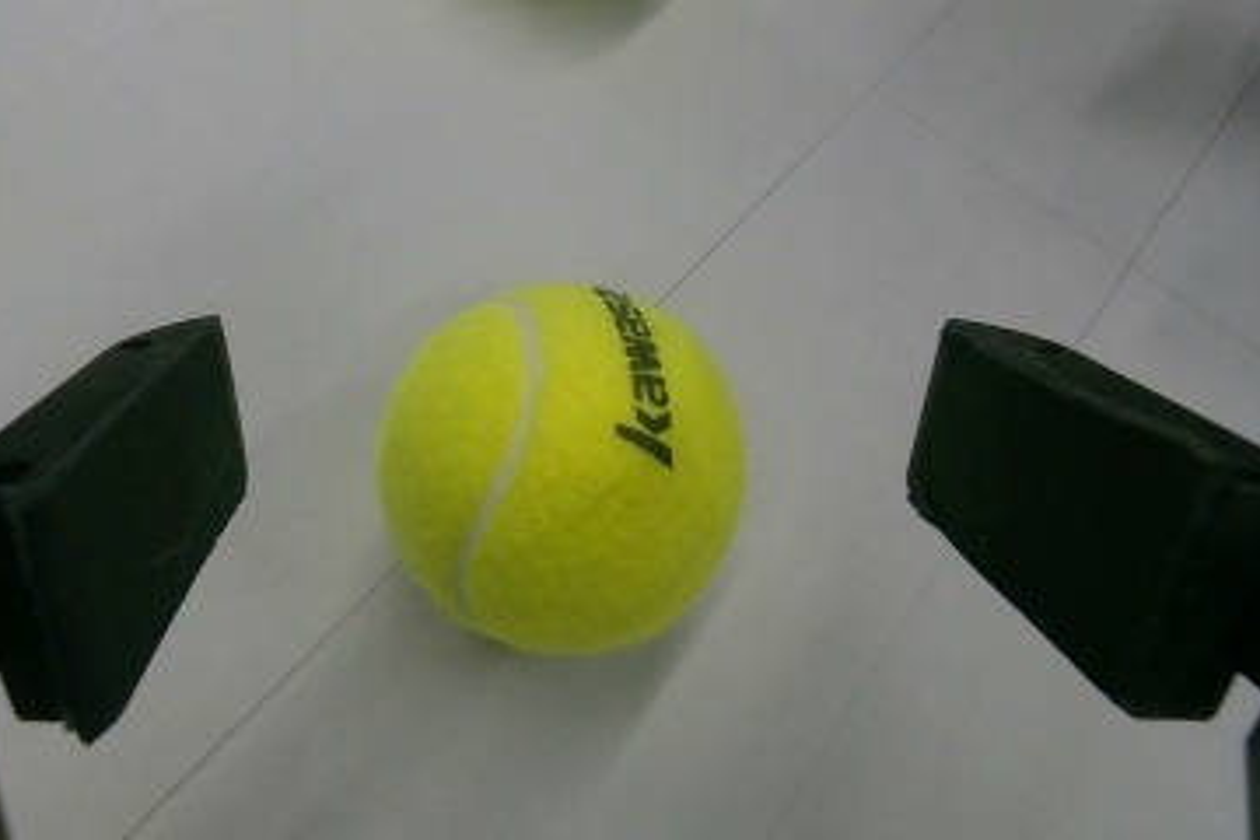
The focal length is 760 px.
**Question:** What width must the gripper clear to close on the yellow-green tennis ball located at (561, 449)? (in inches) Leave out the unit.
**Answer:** 2.4

